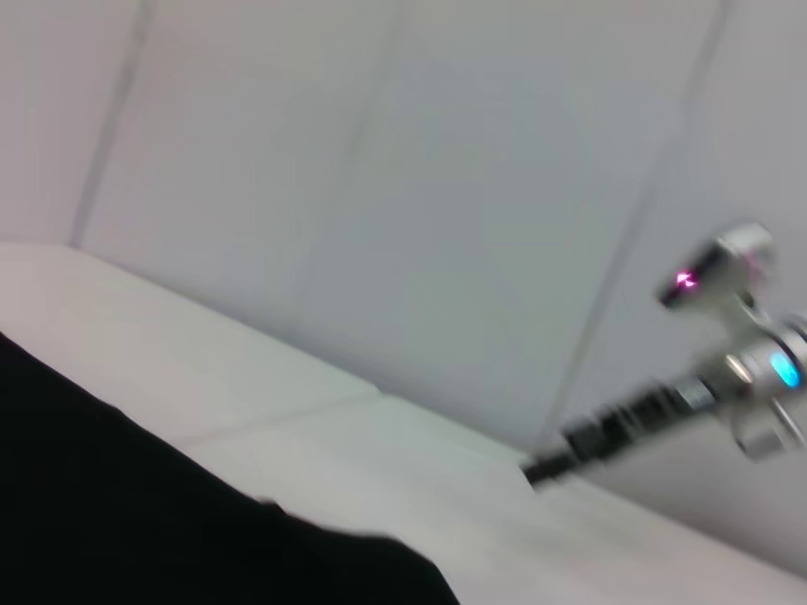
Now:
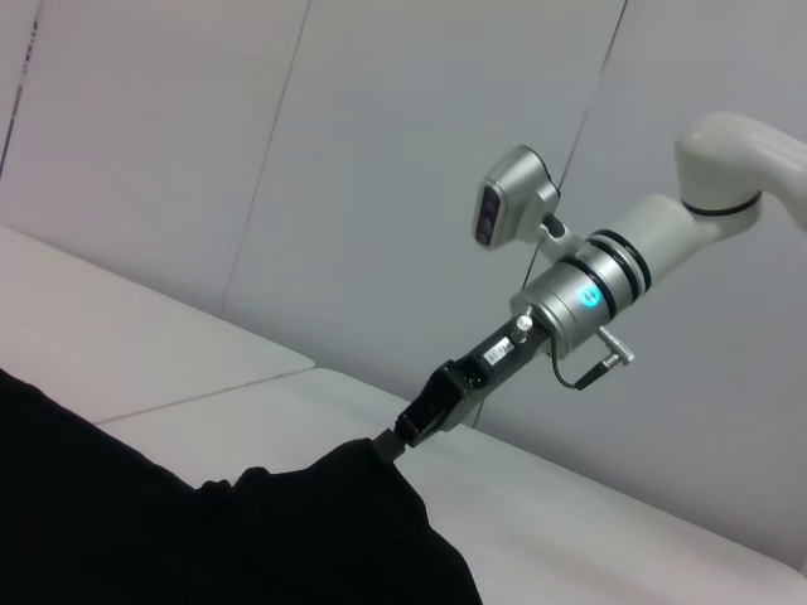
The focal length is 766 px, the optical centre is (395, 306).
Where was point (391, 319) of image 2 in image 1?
[457, 349]
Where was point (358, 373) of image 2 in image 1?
[423, 402]
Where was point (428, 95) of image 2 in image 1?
[499, 127]
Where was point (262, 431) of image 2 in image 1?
[332, 459]
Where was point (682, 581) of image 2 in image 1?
out of view
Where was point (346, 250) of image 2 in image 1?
[413, 279]
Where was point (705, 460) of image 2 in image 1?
[782, 504]
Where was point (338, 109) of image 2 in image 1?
[409, 141]
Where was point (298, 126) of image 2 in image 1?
[369, 158]
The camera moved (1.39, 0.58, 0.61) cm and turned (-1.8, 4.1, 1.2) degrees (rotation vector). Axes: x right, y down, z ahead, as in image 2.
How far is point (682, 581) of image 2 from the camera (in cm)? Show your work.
Same point in image 1: out of view, so can't triangulate
Estimated depth ~ 64.3 cm
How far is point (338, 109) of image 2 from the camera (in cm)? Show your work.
Same point in image 1: (409, 141)
Lens distortion: small
Corrected for the turn = (409, 141) rotated by (1.8, -4.1, -1.2) degrees = (350, 116)
Disparity in x = 350 - 338 = 12 px
Pixels from centre = 350 - 395 = -45 px
Depth = (focal length * move right - pixels from centre * move ahead) / disparity = (766 * 1.39 - (-45) * 0.61) / 12 = (1064.74 - (-27.45)) / 12 = 1092.19 / 12 = 91.0 cm
